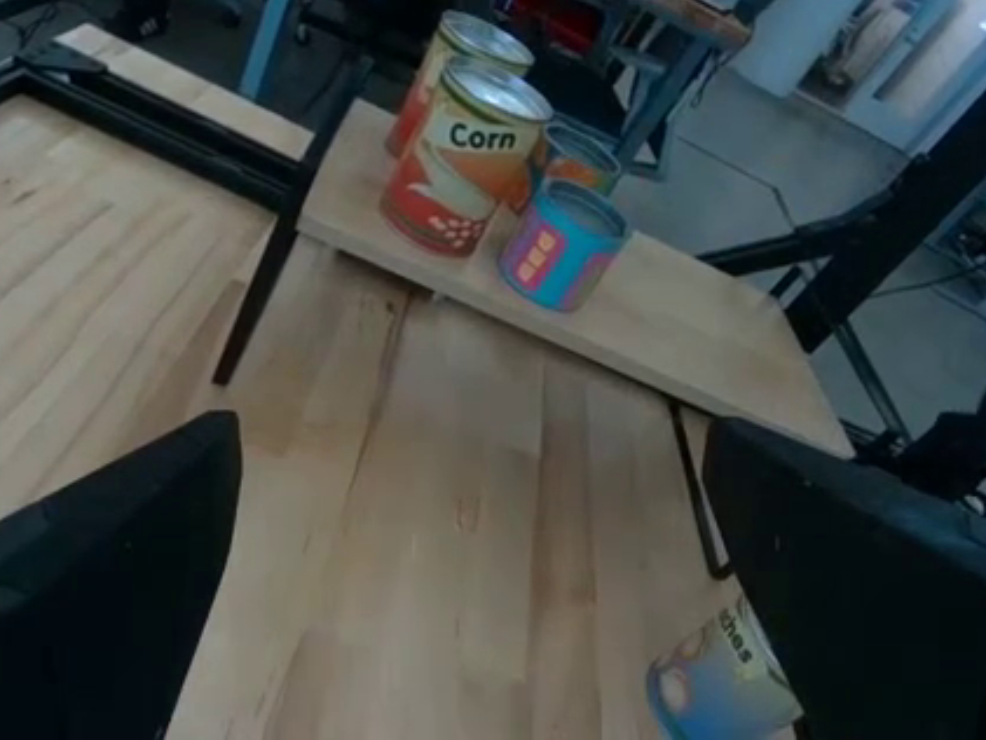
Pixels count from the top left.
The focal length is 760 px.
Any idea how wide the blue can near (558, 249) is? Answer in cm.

The blue can near (558, 249) is approximately 5.8 centimeters in width.

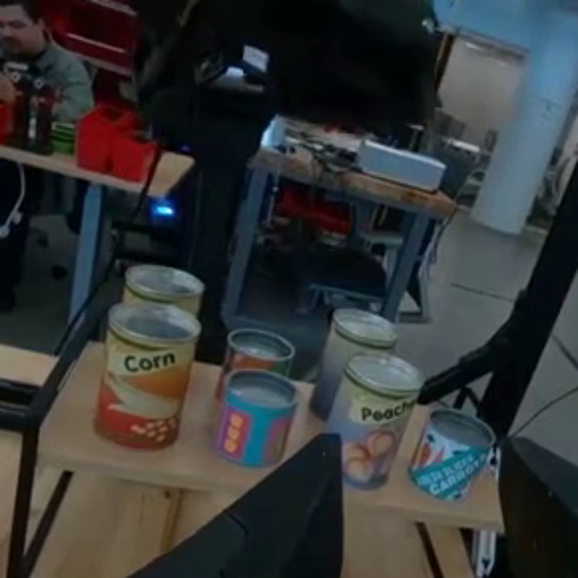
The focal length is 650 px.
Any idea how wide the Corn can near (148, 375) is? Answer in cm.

The Corn can near (148, 375) is approximately 6.2 centimeters in width.

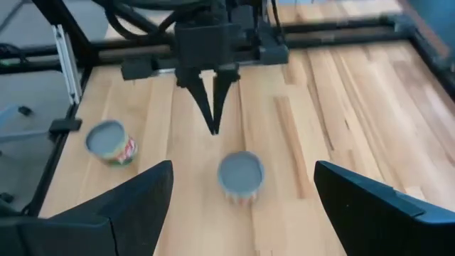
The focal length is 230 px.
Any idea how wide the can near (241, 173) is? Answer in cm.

The can near (241, 173) is approximately 6.4 centimeters in width.

